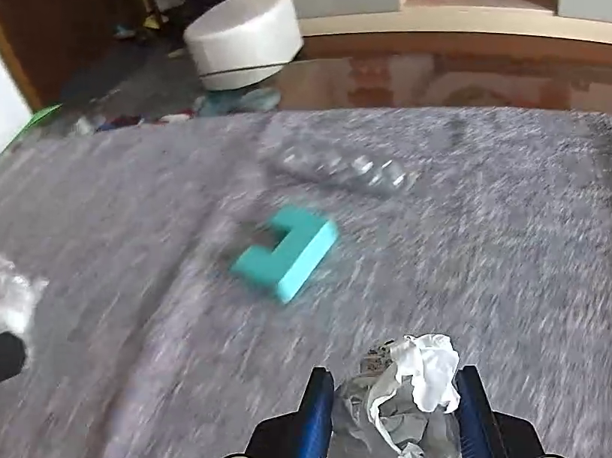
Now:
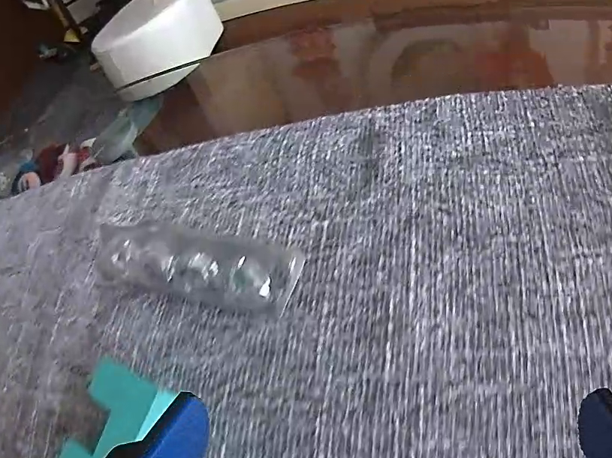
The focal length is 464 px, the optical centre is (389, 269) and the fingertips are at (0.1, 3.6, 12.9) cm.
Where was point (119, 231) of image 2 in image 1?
[291, 146]
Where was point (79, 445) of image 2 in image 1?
[260, 248]
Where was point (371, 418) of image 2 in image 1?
[450, 249]
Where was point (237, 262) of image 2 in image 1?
[384, 164]
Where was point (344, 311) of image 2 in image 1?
[438, 201]
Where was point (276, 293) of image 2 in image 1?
[402, 187]
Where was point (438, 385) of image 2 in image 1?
[487, 238]
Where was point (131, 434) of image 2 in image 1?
[304, 242]
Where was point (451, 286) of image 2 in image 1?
[498, 197]
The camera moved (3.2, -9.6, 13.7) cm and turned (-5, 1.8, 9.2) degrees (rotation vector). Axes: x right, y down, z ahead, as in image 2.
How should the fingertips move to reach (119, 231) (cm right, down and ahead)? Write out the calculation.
In image 1: (291, 146)
Lens distortion: too large to triangulate
Estimated depth ~ 20.6 cm
Right of the camera ~ -13.8 cm
Down from the camera ~ -1.9 cm
Offset = (right, down, depth) - fingertips = (-13.8, -1.9, 20.6) - (0.1, 3.6, 12.9) = (-13.9, -5.5, 7.7) cm
Would the fingertips close on that exact spot? no
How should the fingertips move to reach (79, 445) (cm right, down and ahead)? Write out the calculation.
In image 1: (260, 248)
Lens distortion: too large to triangulate
Estimated depth ~ 14.8 cm
Right of the camera ~ -12.7 cm
Down from the camera ~ 7.2 cm
Offset = (right, down, depth) - fingertips = (-12.7, 7.2, 14.8) - (0.1, 3.6, 12.9) = (-12.8, 3.6, 1.9) cm
Would the fingertips close on that exact spot? no
